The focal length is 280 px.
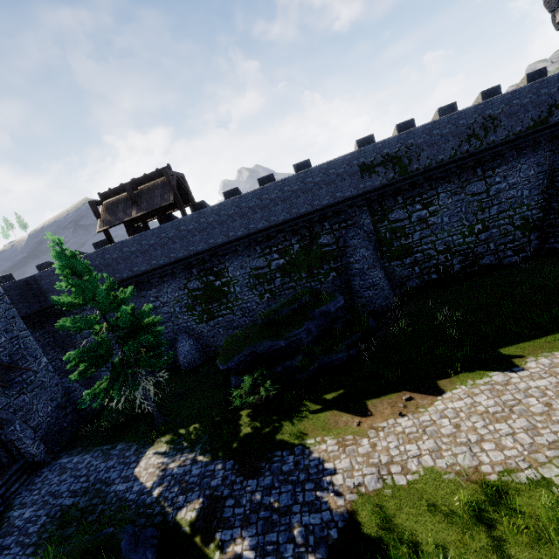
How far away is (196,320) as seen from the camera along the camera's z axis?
21453 millimetres

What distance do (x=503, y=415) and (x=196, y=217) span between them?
60.0ft

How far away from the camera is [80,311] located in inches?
848

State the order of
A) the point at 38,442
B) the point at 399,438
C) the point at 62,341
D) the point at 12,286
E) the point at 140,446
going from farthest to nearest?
the point at 62,341 > the point at 12,286 > the point at 38,442 > the point at 140,446 > the point at 399,438

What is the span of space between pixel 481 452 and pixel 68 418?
22065 millimetres

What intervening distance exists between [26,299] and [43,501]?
545 inches

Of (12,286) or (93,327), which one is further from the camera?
(12,286)

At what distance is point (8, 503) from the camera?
13656 mm

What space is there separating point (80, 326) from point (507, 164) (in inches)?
992

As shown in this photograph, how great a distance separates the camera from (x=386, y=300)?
60.7 feet

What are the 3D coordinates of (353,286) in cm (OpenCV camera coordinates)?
(510, 45, 1930)

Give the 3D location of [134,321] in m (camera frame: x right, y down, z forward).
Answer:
(-7.06, 2.07, 13.65)

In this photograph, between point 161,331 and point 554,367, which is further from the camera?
point 161,331

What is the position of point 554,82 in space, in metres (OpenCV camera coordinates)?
(15.49, -11.11, 15.77)

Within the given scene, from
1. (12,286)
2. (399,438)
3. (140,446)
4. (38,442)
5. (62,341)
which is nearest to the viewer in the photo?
(399,438)

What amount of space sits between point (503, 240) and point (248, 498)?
828 inches

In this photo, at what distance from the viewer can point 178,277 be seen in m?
20.6

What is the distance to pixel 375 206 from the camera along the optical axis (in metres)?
18.4

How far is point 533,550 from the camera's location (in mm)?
5918

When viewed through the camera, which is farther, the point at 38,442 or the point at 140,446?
the point at 38,442

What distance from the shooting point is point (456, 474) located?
310 inches

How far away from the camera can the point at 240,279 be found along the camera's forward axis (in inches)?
803

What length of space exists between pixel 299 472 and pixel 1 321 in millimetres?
18539
